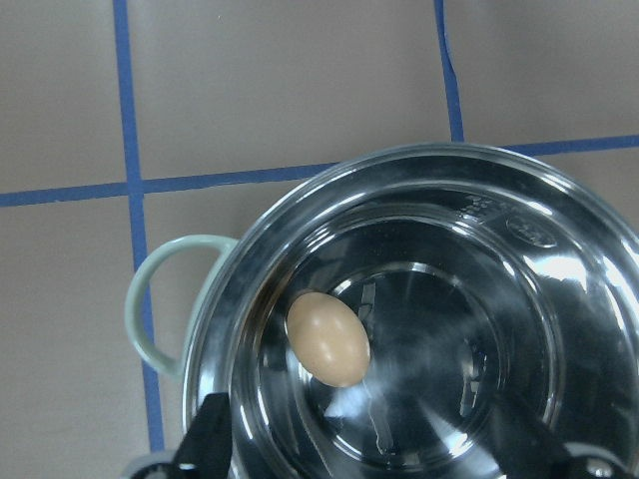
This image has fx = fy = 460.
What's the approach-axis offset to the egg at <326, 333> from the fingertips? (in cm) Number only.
11
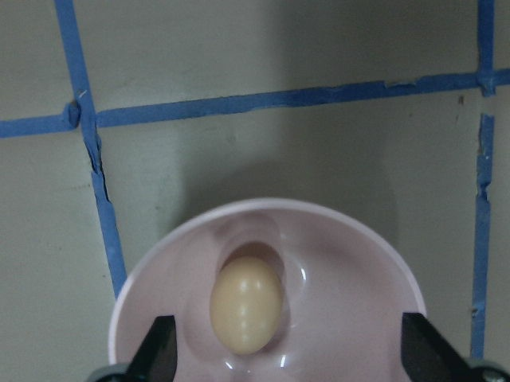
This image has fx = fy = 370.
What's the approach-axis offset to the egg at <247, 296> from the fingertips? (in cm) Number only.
4
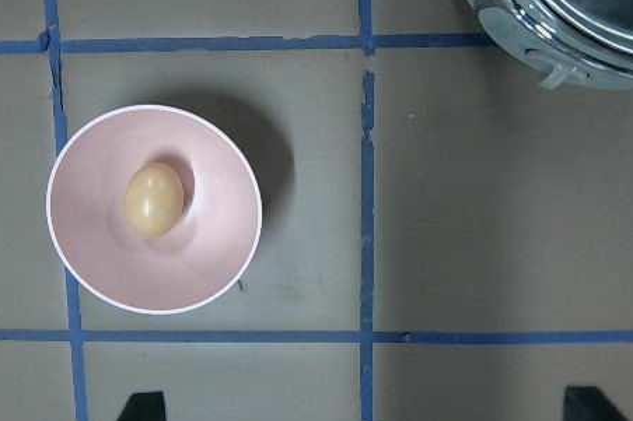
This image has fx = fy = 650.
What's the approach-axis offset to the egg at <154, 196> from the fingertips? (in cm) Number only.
31
